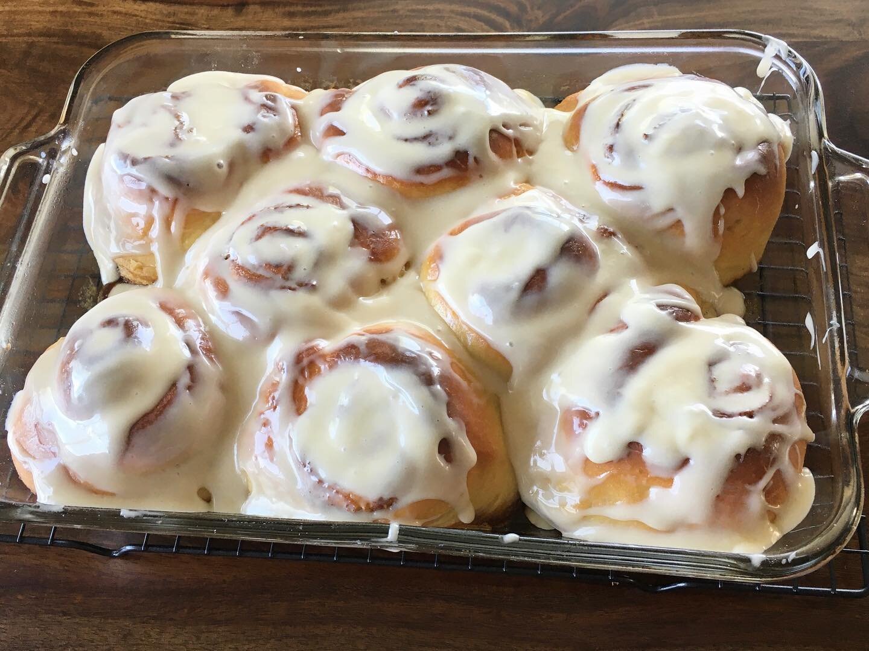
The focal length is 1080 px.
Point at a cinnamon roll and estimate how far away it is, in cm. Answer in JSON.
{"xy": [671, 429], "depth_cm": 42.0}
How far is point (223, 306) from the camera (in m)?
0.46
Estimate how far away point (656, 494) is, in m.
0.42
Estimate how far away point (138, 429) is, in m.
0.44
